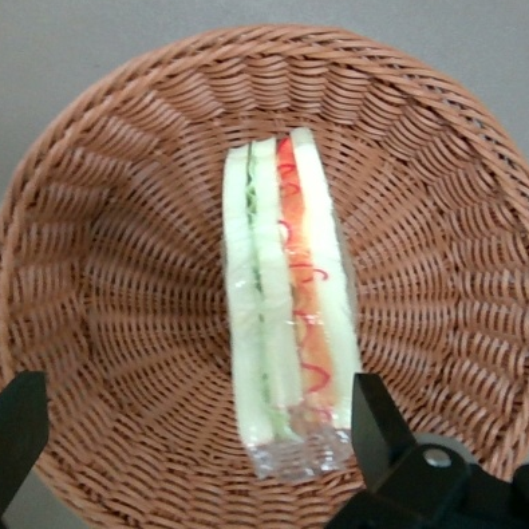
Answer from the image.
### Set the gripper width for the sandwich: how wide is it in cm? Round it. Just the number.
5

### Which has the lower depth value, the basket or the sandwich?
sandwich

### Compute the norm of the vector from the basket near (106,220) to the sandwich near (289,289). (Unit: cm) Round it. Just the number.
13

